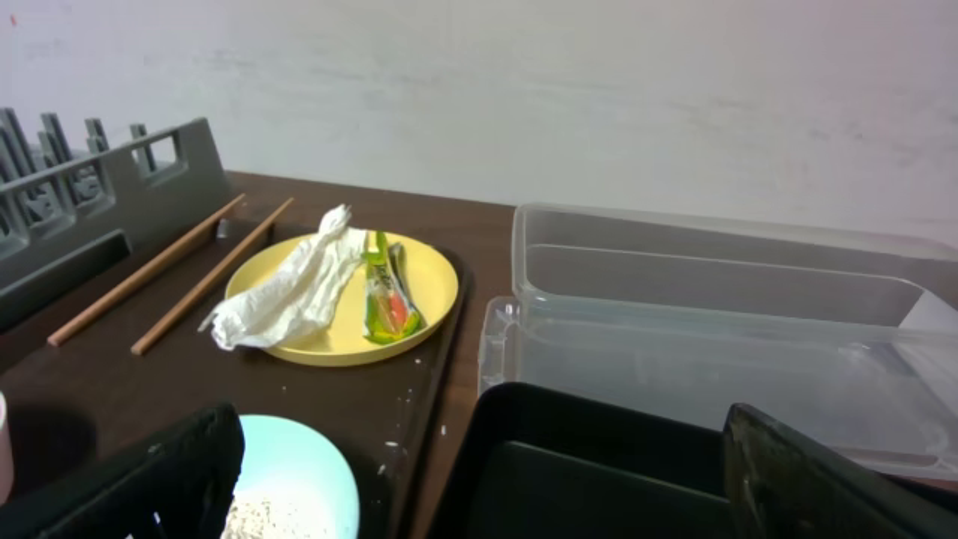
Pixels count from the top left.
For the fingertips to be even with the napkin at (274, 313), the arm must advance 0.25 metres.
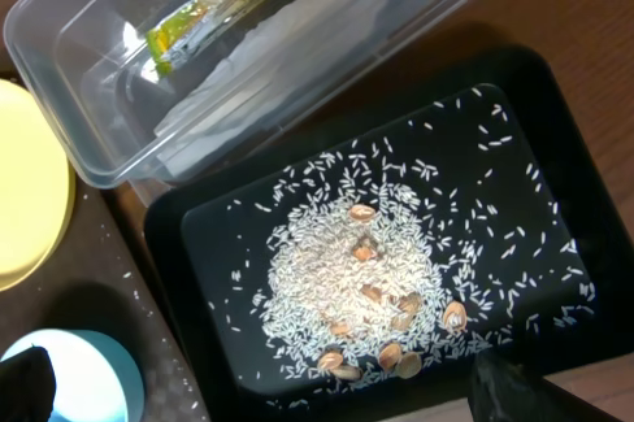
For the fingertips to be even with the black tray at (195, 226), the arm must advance 0.23 metres.
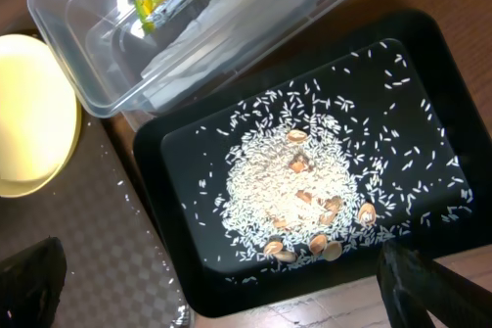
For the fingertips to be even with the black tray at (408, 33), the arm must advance 0.21 metres.
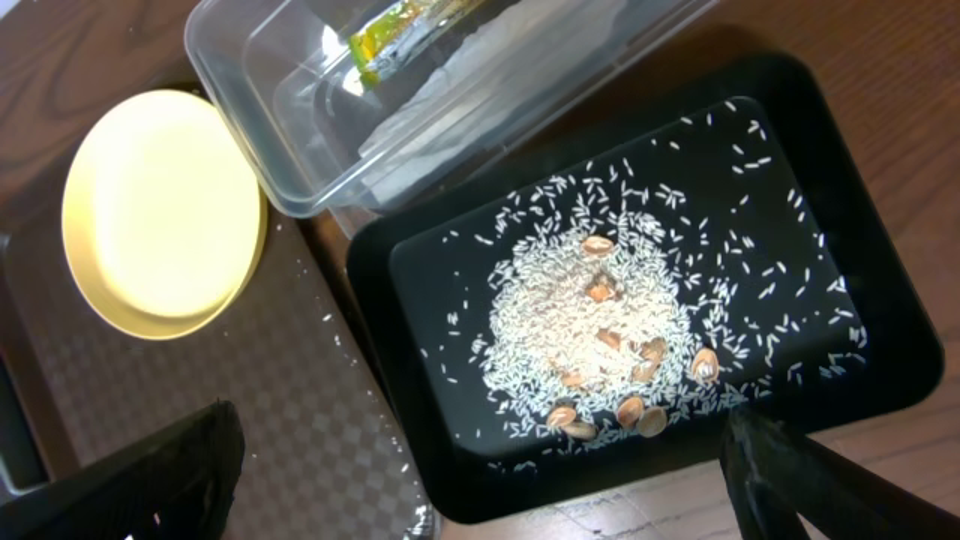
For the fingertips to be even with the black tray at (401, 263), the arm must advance 0.23 metres.
